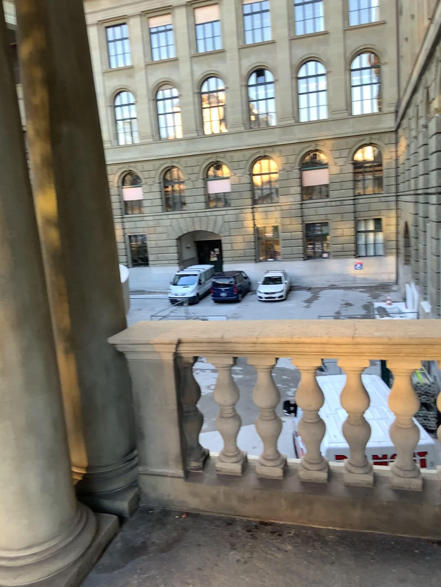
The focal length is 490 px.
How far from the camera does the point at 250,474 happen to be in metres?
2.60

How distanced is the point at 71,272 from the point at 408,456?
195 centimetres

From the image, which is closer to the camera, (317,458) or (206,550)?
(206,550)

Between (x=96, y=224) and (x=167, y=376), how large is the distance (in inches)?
35.2

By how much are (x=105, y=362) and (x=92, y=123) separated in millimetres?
1292

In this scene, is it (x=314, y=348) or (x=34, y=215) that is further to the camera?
(x=314, y=348)

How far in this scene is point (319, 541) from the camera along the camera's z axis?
235 centimetres

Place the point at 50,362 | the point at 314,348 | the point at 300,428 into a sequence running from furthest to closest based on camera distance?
the point at 300,428
the point at 314,348
the point at 50,362

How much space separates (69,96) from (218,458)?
2.07 m

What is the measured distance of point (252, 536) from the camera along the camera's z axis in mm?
2414

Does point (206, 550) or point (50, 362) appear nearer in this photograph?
point (50, 362)

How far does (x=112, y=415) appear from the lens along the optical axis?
2777 mm

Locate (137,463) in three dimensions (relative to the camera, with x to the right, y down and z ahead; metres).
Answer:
(-0.48, 1.03, 2.83)

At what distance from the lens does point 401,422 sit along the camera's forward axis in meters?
2.35

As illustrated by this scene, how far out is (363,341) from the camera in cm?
226

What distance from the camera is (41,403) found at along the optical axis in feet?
6.90

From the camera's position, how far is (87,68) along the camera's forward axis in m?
2.52

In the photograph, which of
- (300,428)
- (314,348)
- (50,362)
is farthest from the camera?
(300,428)

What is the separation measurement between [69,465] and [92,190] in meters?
1.39

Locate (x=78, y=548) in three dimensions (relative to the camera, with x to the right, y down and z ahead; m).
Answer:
(-0.65, 1.20, 2.22)

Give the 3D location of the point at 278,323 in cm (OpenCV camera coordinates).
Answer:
(29, 18, 242)

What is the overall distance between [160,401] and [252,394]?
0.49 metres

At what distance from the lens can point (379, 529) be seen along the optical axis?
237cm
